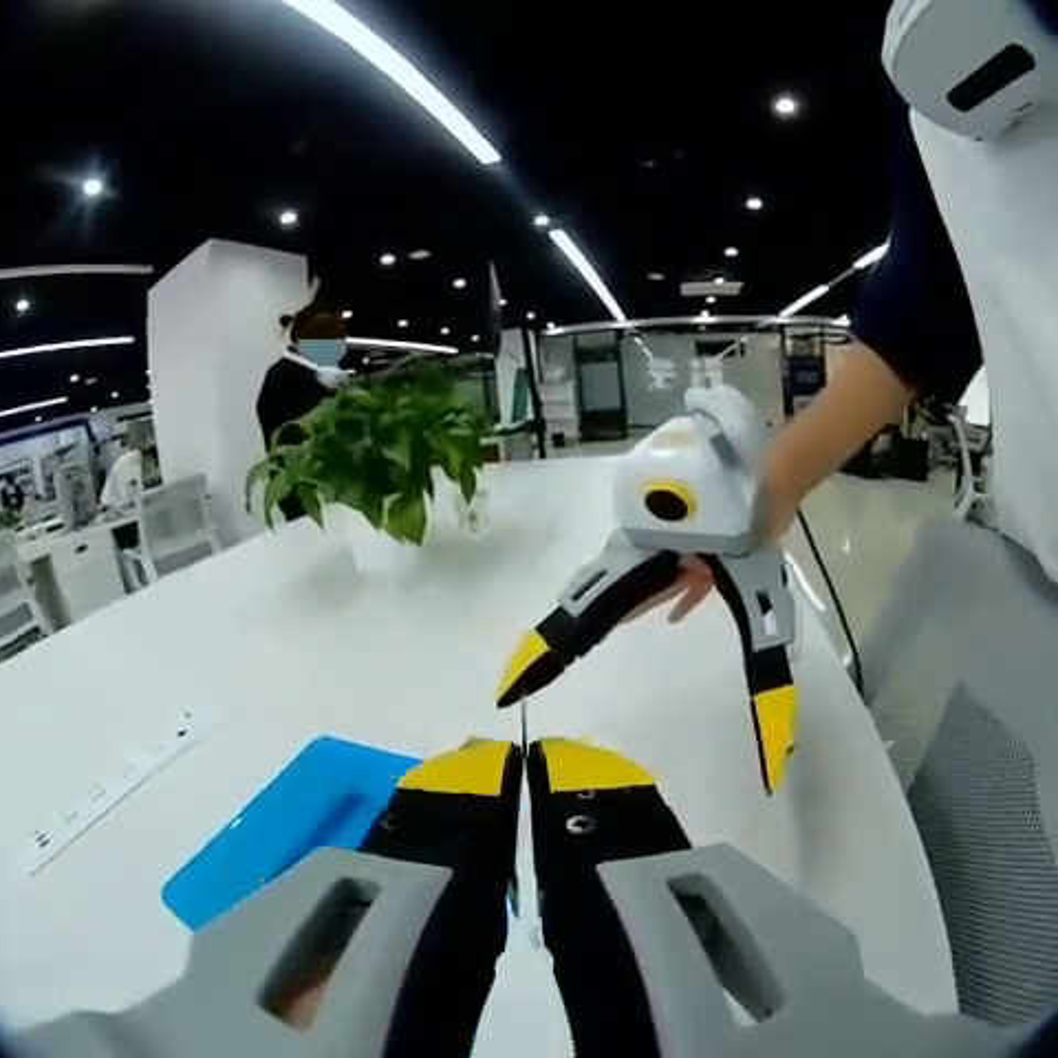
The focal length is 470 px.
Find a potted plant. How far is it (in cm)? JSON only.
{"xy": [366, 452], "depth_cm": 62.0}
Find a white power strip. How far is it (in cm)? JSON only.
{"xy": [195, 726], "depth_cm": 34.0}
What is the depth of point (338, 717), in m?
0.368
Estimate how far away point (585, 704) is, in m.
0.365
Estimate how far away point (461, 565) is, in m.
0.733
